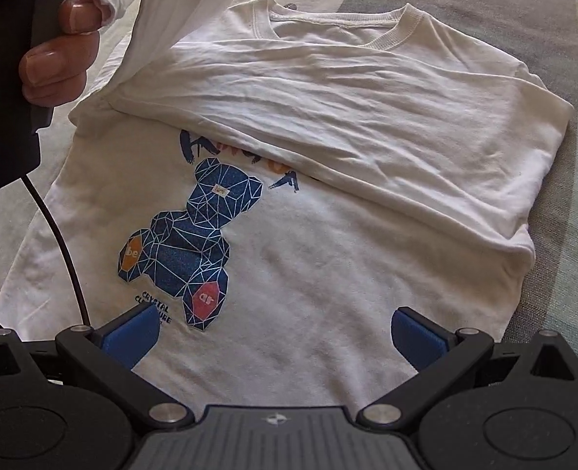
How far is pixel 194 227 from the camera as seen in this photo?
262 mm

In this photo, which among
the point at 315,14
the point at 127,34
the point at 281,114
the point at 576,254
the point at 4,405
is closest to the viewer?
the point at 4,405

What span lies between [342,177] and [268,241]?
6.3 centimetres

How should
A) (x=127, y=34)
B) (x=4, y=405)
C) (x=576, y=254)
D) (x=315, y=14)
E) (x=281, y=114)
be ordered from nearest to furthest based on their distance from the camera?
(x=4, y=405) → (x=576, y=254) → (x=281, y=114) → (x=315, y=14) → (x=127, y=34)

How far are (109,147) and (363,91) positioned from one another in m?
0.244

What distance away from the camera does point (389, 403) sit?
63mm

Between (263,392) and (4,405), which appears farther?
(263,392)

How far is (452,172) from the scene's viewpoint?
20.9 centimetres

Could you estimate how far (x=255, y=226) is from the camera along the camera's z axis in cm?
24.5

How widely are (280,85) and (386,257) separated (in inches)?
6.40

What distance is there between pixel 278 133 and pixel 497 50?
0.195 meters

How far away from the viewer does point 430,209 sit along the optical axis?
0.664 ft

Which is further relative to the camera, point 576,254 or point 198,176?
point 198,176

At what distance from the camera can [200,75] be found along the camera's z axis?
1.020 ft

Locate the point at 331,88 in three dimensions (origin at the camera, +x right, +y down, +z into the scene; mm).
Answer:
(34, -112, 262)

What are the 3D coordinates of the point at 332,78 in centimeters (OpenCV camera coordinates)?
(3.5, -12.2, 26.5)

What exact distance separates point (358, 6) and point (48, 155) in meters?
0.381

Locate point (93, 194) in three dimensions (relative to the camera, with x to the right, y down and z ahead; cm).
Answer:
(-18.3, -3.7, 30.6)

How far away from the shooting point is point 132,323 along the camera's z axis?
0.367 feet

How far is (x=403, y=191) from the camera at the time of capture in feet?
0.716

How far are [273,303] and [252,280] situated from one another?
0.068ft

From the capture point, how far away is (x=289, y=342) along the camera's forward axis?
213 mm
